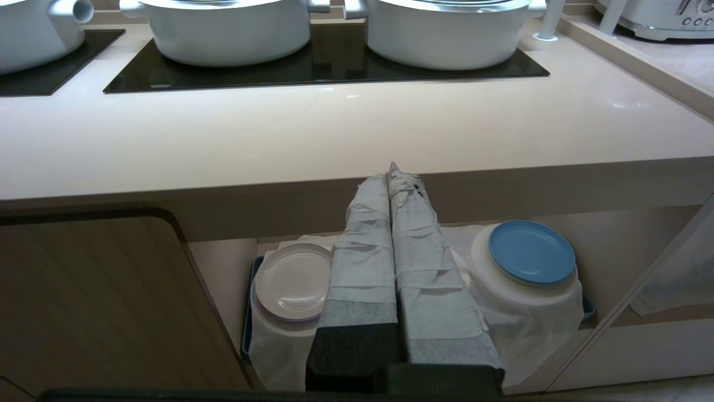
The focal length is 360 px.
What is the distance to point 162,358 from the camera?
65.5 centimetres

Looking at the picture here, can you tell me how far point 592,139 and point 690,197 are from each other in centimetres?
18.9

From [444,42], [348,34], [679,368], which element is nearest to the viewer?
[444,42]

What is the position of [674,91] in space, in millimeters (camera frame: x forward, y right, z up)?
(598, 528, 189)

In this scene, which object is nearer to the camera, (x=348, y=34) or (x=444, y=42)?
(x=444, y=42)

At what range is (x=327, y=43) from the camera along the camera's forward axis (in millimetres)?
764

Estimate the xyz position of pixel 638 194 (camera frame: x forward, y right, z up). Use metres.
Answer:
(0.511, 0.400, 0.014)

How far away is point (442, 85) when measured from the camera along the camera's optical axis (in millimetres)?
627

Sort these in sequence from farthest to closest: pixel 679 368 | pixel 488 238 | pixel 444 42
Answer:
pixel 679 368 → pixel 488 238 → pixel 444 42

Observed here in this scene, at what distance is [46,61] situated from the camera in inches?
26.16

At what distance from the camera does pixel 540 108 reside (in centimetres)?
56.6

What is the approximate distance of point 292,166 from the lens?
445 millimetres

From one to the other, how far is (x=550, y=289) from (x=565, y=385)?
1.517 feet

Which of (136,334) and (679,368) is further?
(679,368)

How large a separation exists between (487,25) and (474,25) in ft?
0.077

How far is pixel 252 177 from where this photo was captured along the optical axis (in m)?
0.429

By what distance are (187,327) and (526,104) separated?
0.667 metres

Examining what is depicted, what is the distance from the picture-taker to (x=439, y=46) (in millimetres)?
625

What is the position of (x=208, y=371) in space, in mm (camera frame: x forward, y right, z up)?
(704, -297, -330)

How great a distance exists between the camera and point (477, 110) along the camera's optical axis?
55.8cm

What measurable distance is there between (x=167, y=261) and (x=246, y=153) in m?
0.183

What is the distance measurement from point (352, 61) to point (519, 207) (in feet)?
1.361

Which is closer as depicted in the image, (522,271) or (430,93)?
(430,93)
